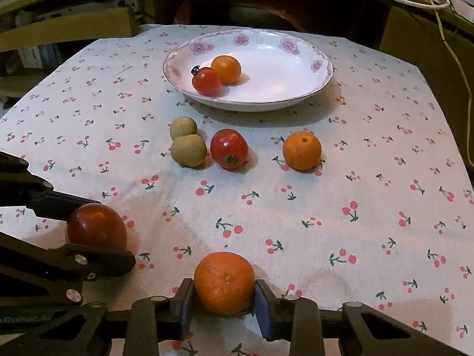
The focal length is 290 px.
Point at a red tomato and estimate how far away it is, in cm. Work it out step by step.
Location: (229, 147)
Edge pixels: (214, 134), (244, 164)
Size in pixels = √((244 − 214)² + (164 − 134)²) = 42 px
Real size ≈ 3.3 cm
Depth = focal length × real size / size in pixels = 290 × 3.3 / 42 = 22.8 cm
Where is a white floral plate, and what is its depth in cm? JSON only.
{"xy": [282, 69], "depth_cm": 30.5}
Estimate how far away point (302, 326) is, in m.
0.080
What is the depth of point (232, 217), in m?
0.203
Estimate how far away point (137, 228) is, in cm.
20.0
